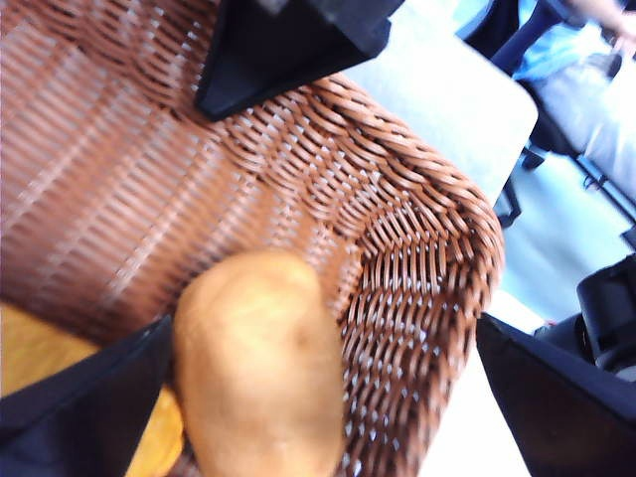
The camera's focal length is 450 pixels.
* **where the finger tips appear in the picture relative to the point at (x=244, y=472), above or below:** Above
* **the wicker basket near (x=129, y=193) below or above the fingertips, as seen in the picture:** Above
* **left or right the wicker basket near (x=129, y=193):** Left
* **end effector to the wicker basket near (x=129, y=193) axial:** 8.8 centimetres
